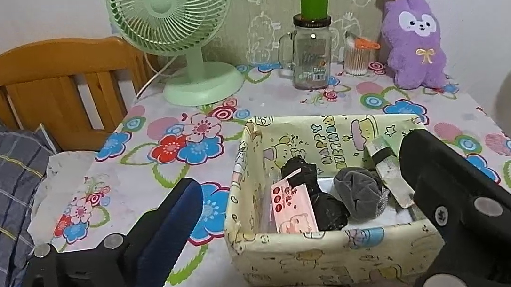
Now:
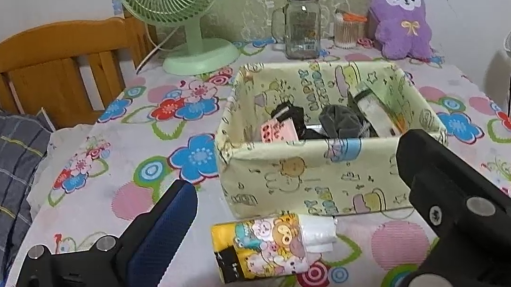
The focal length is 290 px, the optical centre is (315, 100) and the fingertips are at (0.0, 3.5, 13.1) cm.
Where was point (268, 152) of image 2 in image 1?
[284, 245]
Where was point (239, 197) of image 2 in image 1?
[252, 275]
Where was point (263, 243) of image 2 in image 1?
out of view
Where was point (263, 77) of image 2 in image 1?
[273, 131]
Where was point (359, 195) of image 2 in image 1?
[376, 270]
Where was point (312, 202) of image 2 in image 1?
[328, 277]
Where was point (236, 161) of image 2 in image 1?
[249, 253]
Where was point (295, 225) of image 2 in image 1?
out of view
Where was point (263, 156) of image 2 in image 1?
[279, 249]
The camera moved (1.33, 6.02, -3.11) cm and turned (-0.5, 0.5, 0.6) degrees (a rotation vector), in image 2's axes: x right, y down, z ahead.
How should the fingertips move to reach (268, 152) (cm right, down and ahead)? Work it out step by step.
In image 1: (284, 245)
Lens distortion: too large to triangulate
Depth by eye: about 21.3 cm
Right of the camera = (x - centre x) * depth / focal length = (268 - 315) * 21.3 / 290 = -3.5 cm
Down from the camera = (y - centre y) * depth / focal length = (152 - 100) * 21.3 / 290 = 3.8 cm
Offset = (right, down, depth) - fingertips = (-3.5, 3.8, 21.3) - (0.0, 3.5, 13.1) = (-3.5, 0.3, 8.2) cm
Between the fingers? no
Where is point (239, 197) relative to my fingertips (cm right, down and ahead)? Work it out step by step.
In image 1: (252, 275)
Lens distortion: too large to triangulate
Depth by eye: about 23.9 cm
Right of the camera: about -6.6 cm
Down from the camera: about 8.6 cm
Offset = (right, down, depth) - fingertips = (-6.6, 8.6, 23.9) - (0.0, 3.5, 13.1) = (-6.6, 5.1, 10.8) cm
Between the fingers? no
